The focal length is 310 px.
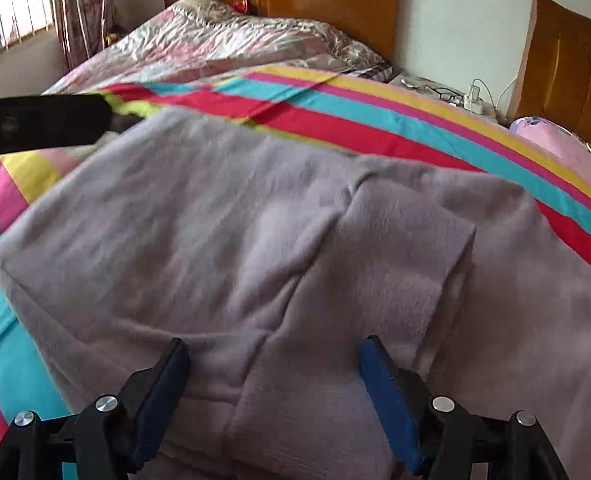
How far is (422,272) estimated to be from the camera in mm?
125

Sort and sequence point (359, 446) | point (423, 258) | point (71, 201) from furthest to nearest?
point (71, 201), point (423, 258), point (359, 446)

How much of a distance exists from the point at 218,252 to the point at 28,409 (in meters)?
0.149

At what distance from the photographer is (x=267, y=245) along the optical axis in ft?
0.464

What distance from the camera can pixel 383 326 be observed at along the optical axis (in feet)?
0.377

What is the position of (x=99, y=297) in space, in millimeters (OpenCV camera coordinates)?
(-92, 26, 122)

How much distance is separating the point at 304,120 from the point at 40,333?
11.51 inches

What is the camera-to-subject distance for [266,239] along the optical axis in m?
0.146

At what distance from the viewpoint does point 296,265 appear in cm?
12.8

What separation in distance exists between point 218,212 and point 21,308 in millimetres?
121

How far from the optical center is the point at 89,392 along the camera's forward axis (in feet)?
0.308

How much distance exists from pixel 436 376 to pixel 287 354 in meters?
0.073

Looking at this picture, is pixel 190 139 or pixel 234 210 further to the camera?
pixel 190 139

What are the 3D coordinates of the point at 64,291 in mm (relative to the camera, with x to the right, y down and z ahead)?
(-113, 23, 118)

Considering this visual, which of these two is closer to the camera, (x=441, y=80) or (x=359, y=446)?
(x=359, y=446)

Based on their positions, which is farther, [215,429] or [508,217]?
[508,217]

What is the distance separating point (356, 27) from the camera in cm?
122.1

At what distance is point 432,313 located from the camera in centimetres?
11.5

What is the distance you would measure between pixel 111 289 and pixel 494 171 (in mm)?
336

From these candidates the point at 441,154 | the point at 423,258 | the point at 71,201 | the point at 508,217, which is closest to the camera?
the point at 423,258

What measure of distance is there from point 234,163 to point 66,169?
20.1 centimetres

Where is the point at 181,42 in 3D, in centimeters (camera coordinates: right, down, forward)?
(-54.6, -102.1, 124.6)

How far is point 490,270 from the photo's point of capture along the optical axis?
16.1 cm
